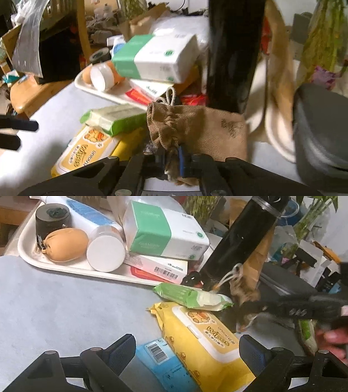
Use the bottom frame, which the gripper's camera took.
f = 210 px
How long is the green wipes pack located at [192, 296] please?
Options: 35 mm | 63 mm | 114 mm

114 mm

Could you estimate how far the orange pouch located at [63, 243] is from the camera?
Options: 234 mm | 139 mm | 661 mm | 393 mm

234 mm

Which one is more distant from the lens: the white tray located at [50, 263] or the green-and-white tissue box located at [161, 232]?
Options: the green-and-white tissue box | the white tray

the green-and-white tissue box

